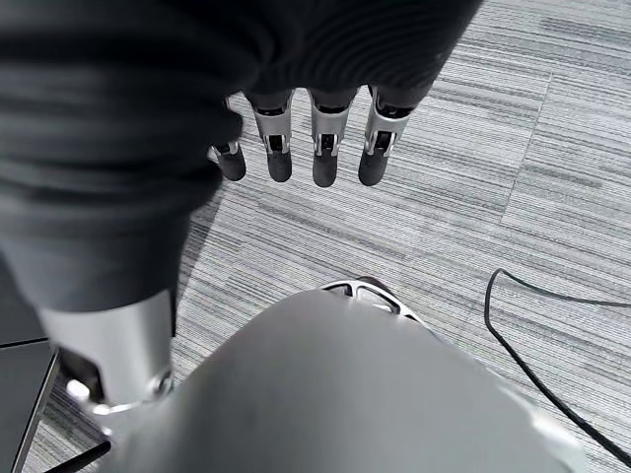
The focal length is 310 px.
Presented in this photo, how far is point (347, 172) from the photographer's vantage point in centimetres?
63.0

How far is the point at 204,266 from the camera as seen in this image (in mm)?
682

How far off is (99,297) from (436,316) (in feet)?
1.92

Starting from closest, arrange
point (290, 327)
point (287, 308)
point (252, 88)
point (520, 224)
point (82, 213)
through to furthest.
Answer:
point (82, 213) → point (252, 88) → point (290, 327) → point (287, 308) → point (520, 224)

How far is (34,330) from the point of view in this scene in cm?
41.5

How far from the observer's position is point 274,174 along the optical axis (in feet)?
0.62

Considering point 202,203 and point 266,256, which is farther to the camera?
point 266,256

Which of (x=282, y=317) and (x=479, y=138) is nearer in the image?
(x=282, y=317)

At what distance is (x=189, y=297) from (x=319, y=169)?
583 millimetres

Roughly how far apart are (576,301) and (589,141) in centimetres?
27.5

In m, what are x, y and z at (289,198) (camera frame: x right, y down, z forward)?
(-0.023, -0.110, 0.654)

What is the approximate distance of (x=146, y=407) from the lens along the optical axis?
0.08m

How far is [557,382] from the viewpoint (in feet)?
1.66

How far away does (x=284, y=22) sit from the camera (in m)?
0.06

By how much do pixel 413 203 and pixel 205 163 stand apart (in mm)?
579

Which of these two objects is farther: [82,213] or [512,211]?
[512,211]

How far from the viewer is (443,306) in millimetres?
559

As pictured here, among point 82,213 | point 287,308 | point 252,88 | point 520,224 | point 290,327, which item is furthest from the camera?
point 520,224

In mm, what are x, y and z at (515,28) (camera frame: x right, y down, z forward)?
(404, -419, 584)

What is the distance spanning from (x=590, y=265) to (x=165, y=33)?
685 mm

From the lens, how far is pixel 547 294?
52.3 centimetres

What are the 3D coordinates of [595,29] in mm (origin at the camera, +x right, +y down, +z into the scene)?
(534, -400, 548)

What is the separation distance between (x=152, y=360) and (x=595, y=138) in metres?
0.74
